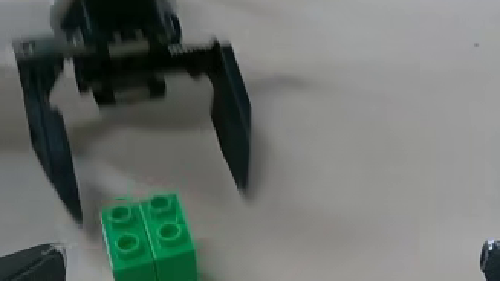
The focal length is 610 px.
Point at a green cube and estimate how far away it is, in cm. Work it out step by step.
Location: (172, 245)
Endpoints: (151, 245), (189, 236)
Span in the image = √((189 − 151)² + (245 − 236)²) = 39 px
True span ≈ 1.4 cm
Depth = focal length × true span / span in the image = 610 × 1.4 / 39 = 21.9 cm
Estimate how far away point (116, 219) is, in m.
0.218
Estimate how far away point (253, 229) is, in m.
0.261
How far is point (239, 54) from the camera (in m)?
0.361
